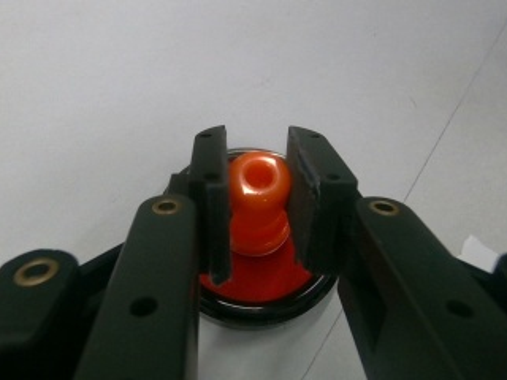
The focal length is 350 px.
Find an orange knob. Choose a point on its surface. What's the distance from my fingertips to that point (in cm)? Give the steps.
Where the fingertips would meet: at (248, 175), depth ≈ 10.8 cm
Orange knob: at (259, 176), depth ≈ 10.0 cm
Forward = object depth - fingertip depth = 10.0 - 10.8 = -0.8 cm
Right of the fingertips ≈ 0.3 cm
Down from the fingertips ≈ 0.1 cm
Distance = √(forward² + right² + down²) = √((-0.8)² + 0.3² + 0.1²) = 0.9 cm
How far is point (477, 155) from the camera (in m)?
0.158
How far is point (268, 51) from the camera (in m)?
0.192
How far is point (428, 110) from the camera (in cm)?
17.3
